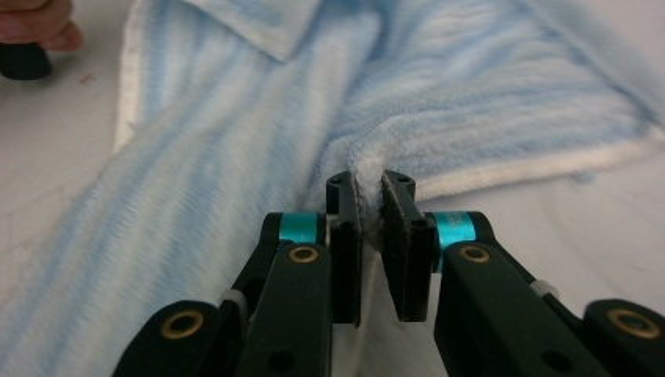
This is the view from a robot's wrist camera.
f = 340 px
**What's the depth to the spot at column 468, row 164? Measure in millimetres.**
roughly 154 millimetres

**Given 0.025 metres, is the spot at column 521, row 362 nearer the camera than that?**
no

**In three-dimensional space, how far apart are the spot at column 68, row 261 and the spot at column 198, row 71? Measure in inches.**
roughly 4.4 inches

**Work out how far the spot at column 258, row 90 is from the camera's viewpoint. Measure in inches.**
roughly 6.9 inches

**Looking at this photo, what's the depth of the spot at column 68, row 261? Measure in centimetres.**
roughly 12.9 centimetres

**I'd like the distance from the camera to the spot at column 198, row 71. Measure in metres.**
roughly 0.187 metres

